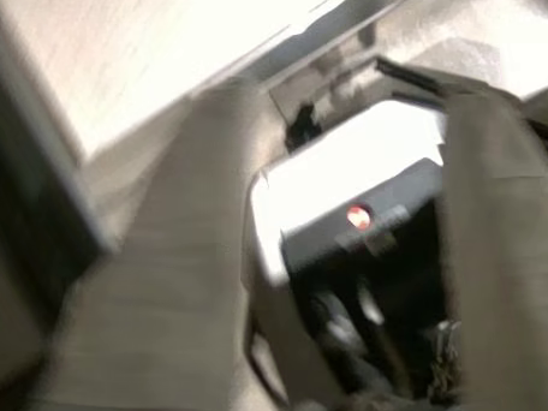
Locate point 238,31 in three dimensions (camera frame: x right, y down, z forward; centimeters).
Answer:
(-2.0, -9.6, 42.1)

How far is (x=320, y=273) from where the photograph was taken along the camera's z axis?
110.1 cm

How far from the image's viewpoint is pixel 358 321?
1.128 m

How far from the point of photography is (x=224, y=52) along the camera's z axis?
16.83 inches

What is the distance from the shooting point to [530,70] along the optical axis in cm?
115.8

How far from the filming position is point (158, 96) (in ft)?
1.473

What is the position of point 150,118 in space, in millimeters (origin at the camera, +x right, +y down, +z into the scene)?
(-73, -52, 455)

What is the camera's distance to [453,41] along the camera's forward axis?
3.885 feet

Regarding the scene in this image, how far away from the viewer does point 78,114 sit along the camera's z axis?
472 mm

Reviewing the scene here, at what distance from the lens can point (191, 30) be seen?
43.0 cm

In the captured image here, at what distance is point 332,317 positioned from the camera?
1.141 meters

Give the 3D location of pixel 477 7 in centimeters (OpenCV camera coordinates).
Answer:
(31.0, -30.2, 115.9)
